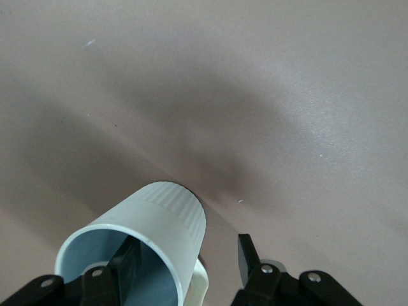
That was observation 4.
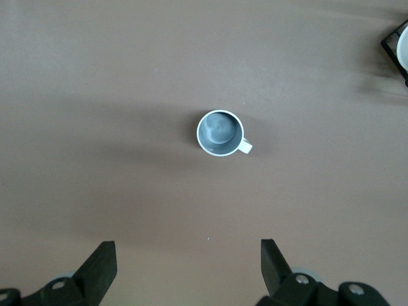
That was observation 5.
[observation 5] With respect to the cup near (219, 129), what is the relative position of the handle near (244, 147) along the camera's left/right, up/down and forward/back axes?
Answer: 4.6 centimeters right; 3.8 centimeters down; 3.2 centimeters back
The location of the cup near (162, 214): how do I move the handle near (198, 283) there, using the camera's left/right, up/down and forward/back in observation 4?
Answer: 2.2 centimeters left; 8.5 centimeters up; 7.3 centimeters back
